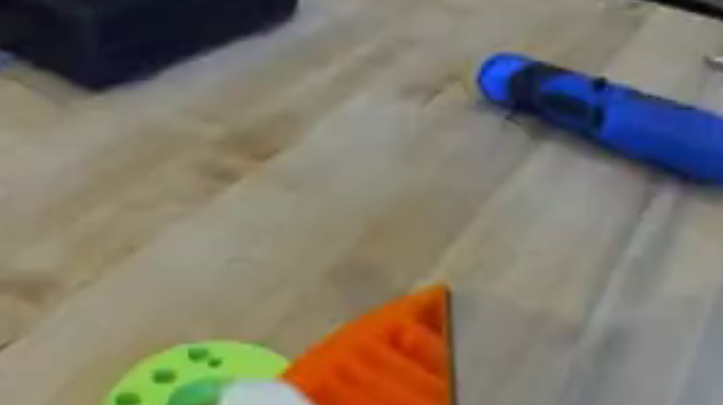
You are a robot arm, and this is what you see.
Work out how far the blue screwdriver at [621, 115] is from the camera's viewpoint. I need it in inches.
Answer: 23.7 in.
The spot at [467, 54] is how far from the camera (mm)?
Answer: 759 mm.
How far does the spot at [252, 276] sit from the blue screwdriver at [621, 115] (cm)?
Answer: 28.7 cm.
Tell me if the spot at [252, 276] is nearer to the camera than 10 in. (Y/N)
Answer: N.
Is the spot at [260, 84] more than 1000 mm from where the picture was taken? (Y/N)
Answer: N.
